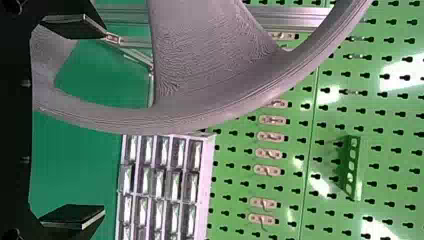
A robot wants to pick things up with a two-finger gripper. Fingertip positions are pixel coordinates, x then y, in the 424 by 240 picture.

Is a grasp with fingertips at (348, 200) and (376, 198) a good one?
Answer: No

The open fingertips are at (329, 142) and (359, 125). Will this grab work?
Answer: No

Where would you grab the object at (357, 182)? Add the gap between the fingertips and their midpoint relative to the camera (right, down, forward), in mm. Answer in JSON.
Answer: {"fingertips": [[343, 154], [366, 176]], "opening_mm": 81, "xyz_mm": [375, 115, 567]}

